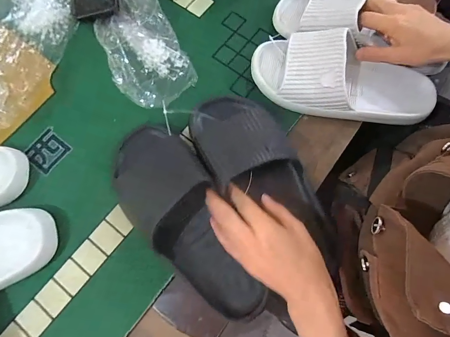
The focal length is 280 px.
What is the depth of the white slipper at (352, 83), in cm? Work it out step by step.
Edges: (250, 69), (436, 90)
Physical size across the line of sight ≈ 25.9 cm
Apparent size = √((436 - 250)² + (90 - 69)²) = 187 px
Depth = focal length · physical size / apparent size = 280 · 25.9 / 187 = 38.8 cm
